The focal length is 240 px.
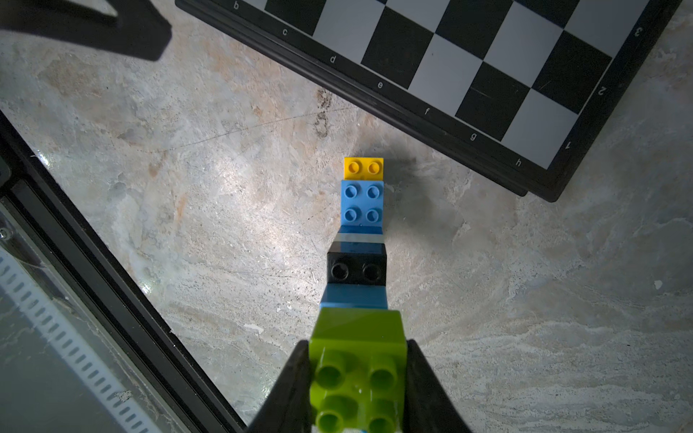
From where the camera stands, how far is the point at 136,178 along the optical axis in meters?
0.247

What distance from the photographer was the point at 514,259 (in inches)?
9.64

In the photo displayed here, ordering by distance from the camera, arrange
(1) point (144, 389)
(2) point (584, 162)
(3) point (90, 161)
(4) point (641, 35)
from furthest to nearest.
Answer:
(1) point (144, 389) > (3) point (90, 161) > (2) point (584, 162) > (4) point (641, 35)

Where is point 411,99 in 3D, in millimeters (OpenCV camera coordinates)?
(48, -88, 202)

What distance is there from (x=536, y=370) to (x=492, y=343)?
60 mm

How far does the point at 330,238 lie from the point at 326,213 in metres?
0.025

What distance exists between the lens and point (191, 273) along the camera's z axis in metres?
0.265

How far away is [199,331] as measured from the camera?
280 millimetres

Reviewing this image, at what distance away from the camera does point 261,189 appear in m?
0.243

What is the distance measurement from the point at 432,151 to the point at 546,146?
3.48 inches

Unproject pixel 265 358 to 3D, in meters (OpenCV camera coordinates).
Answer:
(-0.103, 0.157, 0.283)

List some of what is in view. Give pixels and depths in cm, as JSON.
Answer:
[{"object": "lime-green brick", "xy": [357, 360], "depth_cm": 8.1}]

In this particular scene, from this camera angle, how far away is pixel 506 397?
0.278 metres

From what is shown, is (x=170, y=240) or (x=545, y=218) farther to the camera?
(x=170, y=240)

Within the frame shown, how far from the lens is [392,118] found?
0.216 m

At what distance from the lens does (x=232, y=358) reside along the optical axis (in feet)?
0.936

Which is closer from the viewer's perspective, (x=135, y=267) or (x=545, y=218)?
(x=545, y=218)

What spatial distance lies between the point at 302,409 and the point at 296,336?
0.753ft
